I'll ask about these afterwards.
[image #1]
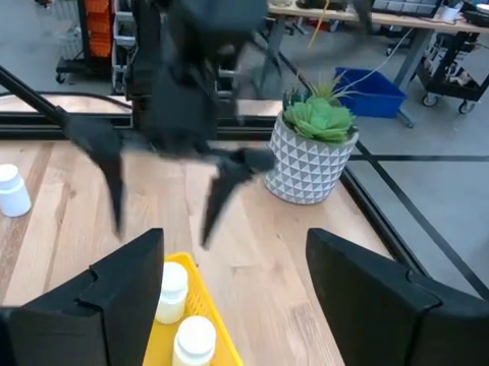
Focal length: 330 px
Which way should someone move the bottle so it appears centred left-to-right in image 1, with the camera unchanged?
right
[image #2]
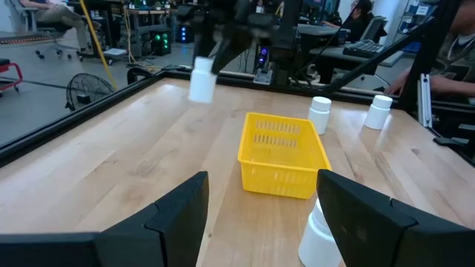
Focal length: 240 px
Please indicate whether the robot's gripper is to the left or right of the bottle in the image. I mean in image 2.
left
